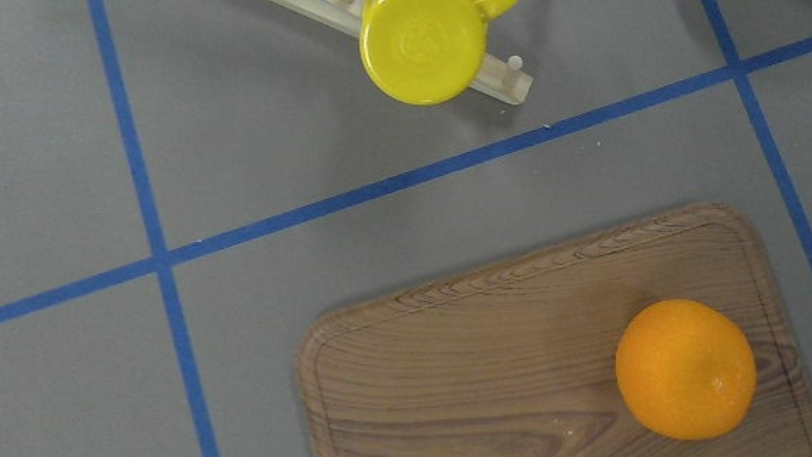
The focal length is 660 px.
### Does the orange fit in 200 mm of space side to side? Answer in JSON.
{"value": true}

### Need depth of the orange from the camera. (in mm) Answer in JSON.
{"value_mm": 353}

